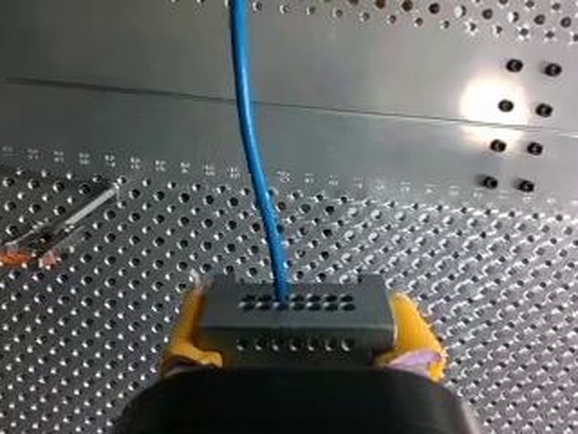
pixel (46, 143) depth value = 43.2 centimetres
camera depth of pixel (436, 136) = 43.4 centimetres
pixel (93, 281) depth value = 46.5 centimetres
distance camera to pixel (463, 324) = 48.1 centimetres
